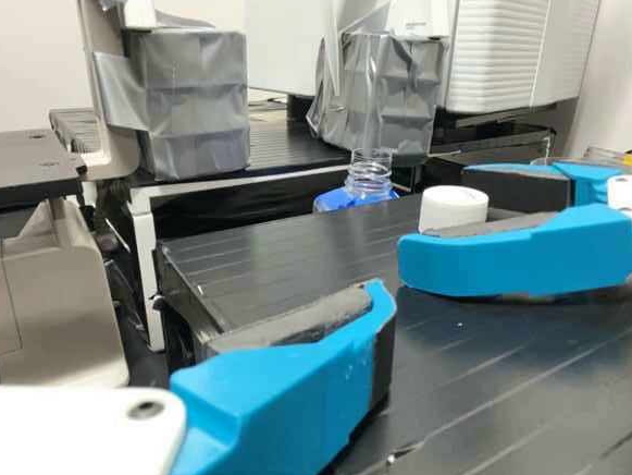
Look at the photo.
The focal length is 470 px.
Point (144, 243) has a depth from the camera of 388 mm.
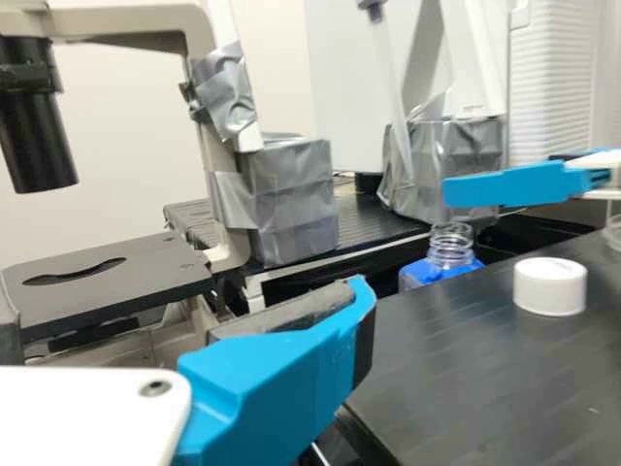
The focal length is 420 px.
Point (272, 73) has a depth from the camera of 1021 mm.
